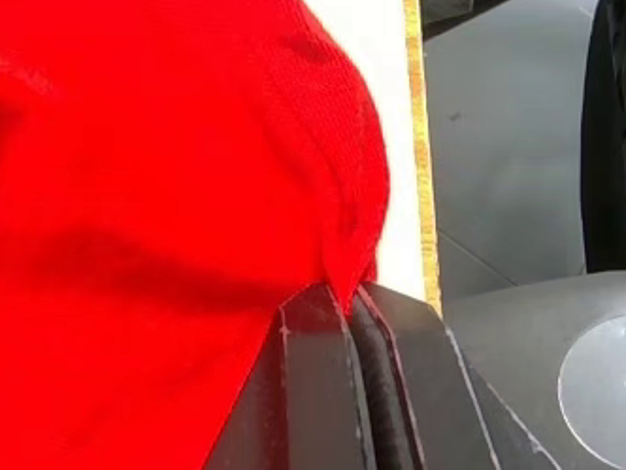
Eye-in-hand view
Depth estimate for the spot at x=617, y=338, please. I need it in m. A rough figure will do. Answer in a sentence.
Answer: Relative to the camera, the spot at x=617, y=338 sits at a depth of 0.26 meters.
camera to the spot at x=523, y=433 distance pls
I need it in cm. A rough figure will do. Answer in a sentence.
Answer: Seen from the camera, the spot at x=523, y=433 lies at a depth of 7 centimeters.
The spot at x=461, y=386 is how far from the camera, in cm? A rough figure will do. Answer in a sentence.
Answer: The spot at x=461, y=386 lies at roughly 7 centimeters from the camera.
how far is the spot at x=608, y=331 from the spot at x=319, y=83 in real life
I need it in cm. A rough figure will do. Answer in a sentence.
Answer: The distance of the spot at x=319, y=83 from the spot at x=608, y=331 is about 19 centimeters.
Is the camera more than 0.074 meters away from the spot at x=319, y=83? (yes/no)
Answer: yes
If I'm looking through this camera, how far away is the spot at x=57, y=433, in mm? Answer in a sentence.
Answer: From the viewpoint of this photo, the spot at x=57, y=433 is 112 millimeters away.
